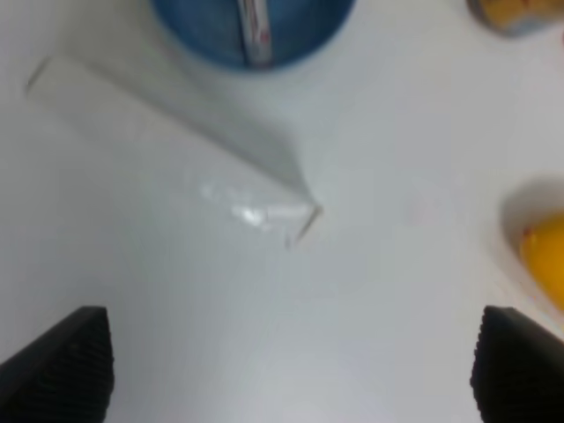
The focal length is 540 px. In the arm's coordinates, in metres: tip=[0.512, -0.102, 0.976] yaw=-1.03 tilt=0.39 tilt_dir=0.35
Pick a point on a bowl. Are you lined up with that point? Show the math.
Bowl: at (206, 25)
Spot straight below the gripper: (247, 252)
Offset right in the picture ≈ -0.026 m
Offset up in the picture ≈ 0.140 m
Picture right, in the arm's axes = (cos(yaw), sin(yaw)) = (cos(-1.03), sin(-1.03)) = (0.515, -0.857)
Picture up, in the arm's axes = (-sin(yaw), cos(yaw)) = (0.857, 0.515)
Move = offset right × picture right + offset up × picture up = -0.026 × (0.515, -0.857) + 0.140 × (0.857, 0.515) = (0.107, 0.094) m
Target = tip + move = (0.512, -0.102) + (0.107, 0.094) = (0.619, -0.008) m
Length of the move = √(0.107² + 0.094²) = 0.142 m
Lined up (within 0.02 m)? 0.142 ≥ 0.02, so no
